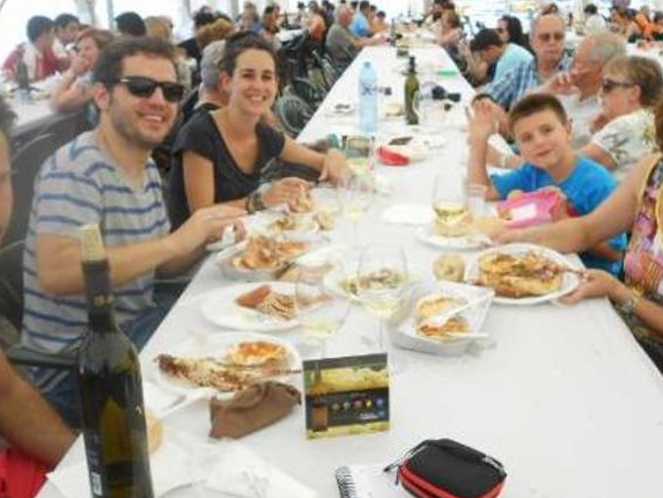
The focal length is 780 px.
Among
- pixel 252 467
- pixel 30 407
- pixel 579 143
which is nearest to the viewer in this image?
pixel 252 467

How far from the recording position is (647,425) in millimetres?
1298

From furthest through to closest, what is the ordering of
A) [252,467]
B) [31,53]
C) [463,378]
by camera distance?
[31,53] > [463,378] > [252,467]

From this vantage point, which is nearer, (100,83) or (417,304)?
(417,304)

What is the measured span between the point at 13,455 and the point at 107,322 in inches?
37.1

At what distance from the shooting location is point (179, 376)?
4.82 feet

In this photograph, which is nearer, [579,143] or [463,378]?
[463,378]

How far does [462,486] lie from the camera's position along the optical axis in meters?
1.06

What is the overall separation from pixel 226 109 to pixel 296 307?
1677 millimetres

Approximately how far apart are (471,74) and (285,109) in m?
3.92

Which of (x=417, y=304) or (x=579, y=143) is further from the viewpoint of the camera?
(x=579, y=143)

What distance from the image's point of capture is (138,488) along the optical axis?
1075 millimetres

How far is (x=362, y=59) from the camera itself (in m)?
8.37

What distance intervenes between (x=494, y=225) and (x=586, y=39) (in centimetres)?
235

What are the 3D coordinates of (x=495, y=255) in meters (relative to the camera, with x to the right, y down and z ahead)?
(0.44, 0.02, 2.08)

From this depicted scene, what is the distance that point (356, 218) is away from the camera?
2.45m

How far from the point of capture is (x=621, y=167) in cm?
331

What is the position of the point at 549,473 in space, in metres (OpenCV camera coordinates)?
(0.33, 0.34, 1.18)

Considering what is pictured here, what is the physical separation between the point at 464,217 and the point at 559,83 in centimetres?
260

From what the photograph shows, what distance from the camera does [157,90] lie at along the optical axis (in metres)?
2.26

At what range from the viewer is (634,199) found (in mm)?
2341

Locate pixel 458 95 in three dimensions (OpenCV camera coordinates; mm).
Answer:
(869, -1047, 5282)

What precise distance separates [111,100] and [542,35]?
3.84 m
